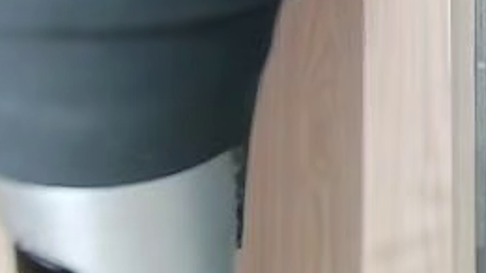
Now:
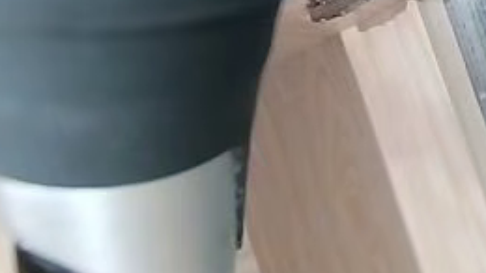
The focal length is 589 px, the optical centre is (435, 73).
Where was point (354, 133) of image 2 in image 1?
[343, 61]
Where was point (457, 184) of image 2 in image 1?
[429, 142]
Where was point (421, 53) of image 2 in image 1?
[439, 4]
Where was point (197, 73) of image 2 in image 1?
on the gripper
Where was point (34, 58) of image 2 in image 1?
on the gripper
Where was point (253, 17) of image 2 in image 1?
on the gripper
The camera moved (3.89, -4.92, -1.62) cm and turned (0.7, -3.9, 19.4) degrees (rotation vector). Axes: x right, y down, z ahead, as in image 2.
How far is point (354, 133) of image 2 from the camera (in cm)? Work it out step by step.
Same point in image 1: (343, 61)
Lens distortion: small
Without the rotation = (343, 61) rotated by (-0.7, 3.9, -19.4) degrees = (385, 92)
Parallax in y = 92 - 133 = -41 px
Pixels from centre = 92 - 73 = 19 px
Depth = (focal length · move down - pixels from centre · move ahead) / parallax = (589 · (-4.92) - 19 · (-1.62)) / (-41) = (-2897.88 - (-30.78)) / (-41) = -2867.1 / (-41) = 69.9 cm
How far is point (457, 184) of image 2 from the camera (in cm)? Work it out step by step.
Same point in image 1: (429, 142)
Lens distortion: small
Without the rotation = (429, 142) rotated by (-0.7, 3.9, -19.4) degrees = (493, 141)
Parallax in y = 141 - 184 = -43 px
Pixels from centre = 141 - 73 = 68 px
Depth = (focal length · move down - pixels from centre · move ahead) / parallax = (589 · (-4.92) - 68 · (-1.62)) / (-43) = (-2897.88 - (-110.16)) / (-43) = -2787.72 / (-43) = 64.8 cm
